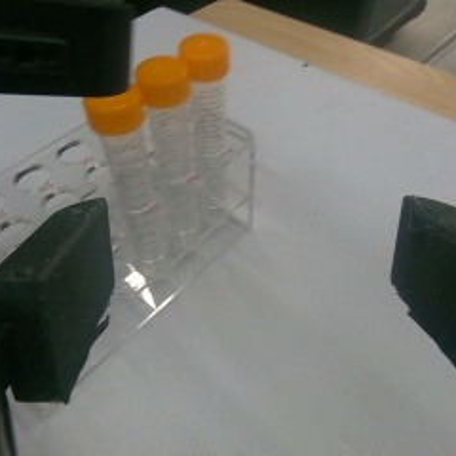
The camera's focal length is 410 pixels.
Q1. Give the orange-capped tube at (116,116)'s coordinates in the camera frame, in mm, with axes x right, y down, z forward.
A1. [-37, -38, 143]

